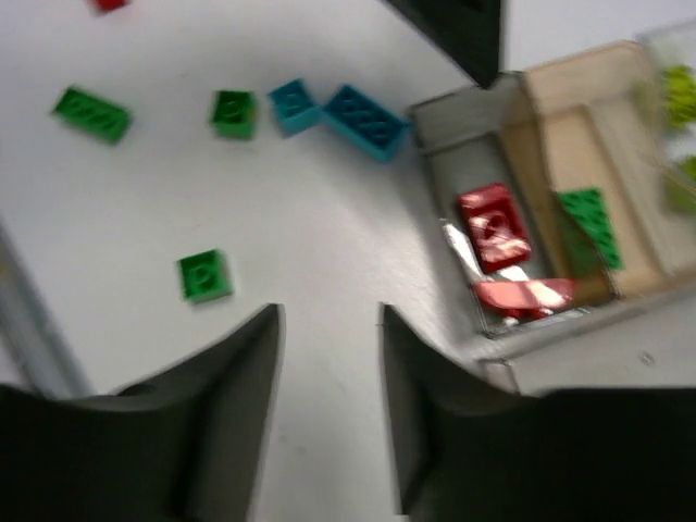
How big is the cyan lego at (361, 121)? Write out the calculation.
True size ≈ 6.8 cm
Opposite edges: (329, 100), (399, 146)
Size in pixels = √((399 − 329)² + (146 − 100)²) = 84 px
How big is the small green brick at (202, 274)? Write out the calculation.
True size ≈ 3.5 cm
Opposite edges: (198, 254), (209, 299)
Size in pixels = √((209 − 198)² + (299 − 254)²) = 46 px
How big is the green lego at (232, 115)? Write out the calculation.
True size ≈ 3.7 cm
Opposite edges: (232, 137), (234, 91)
Size in pixels = √((234 − 232)² + (137 − 91)²) = 46 px
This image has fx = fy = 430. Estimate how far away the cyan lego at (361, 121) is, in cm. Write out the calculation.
Depth = focal length × true size ÷ size in pixels = 430 × 6.8 ÷ 84 = 34.8 cm
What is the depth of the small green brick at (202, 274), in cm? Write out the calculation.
Depth = focal length × true size ÷ size in pixels = 430 × 3.5 ÷ 46 = 32.7 cm
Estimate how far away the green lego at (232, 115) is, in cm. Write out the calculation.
Depth = focal length × true size ÷ size in pixels = 430 × 3.7 ÷ 46 = 34.6 cm
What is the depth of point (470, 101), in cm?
29.0
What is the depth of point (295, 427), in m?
0.305
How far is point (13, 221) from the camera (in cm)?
36.1
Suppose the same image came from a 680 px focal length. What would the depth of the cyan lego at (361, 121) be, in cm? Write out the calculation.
Depth = focal length × true size ÷ size in pixels = 680 × 6.8 ÷ 84 = 55.0 cm
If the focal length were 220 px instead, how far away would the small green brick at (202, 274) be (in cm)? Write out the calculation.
Depth = focal length × true size ÷ size in pixels = 220 × 3.5 ÷ 46 = 16.7 cm
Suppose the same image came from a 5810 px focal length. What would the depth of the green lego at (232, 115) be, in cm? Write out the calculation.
Depth = focal length × true size ÷ size in pixels = 5810 × 3.7 ÷ 46 = 467.3 cm
